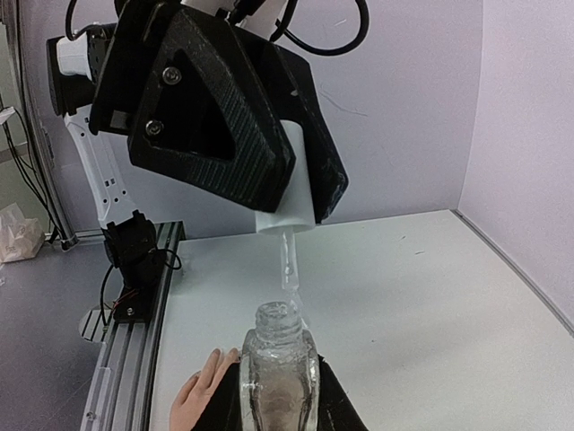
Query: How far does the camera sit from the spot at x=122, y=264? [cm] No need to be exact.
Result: Maybe 47 cm.
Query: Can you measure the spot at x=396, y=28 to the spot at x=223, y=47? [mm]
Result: roughly 653 mm
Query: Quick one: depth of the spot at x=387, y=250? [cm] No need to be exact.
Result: 63 cm.
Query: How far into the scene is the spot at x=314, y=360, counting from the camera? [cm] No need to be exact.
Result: It's 7 cm away.
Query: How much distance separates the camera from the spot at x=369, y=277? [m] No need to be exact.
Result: Maybe 0.56 m.
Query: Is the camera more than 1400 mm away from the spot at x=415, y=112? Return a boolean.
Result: false
